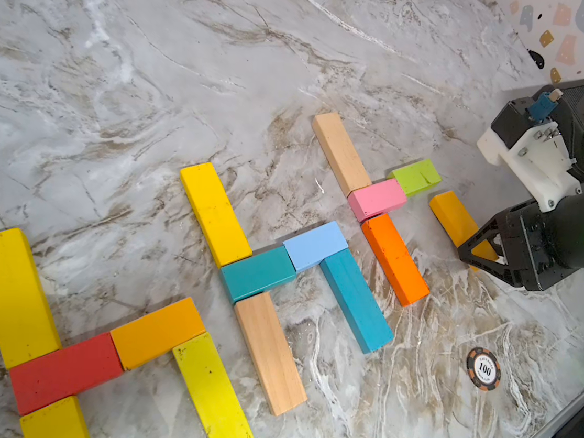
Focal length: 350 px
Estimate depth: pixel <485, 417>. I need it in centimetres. Roughly 31.3 centimetres from the viewpoint.
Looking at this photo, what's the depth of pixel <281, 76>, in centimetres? Pixel <281, 76> sits about 42.6 centimetres away.
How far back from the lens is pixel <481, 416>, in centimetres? Roughly 31.2 centimetres from the viewpoint.
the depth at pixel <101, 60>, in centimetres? 36.6 centimetres.
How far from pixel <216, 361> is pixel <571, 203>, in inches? About 11.9 inches, straight-line.
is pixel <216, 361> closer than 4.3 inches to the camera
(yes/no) no
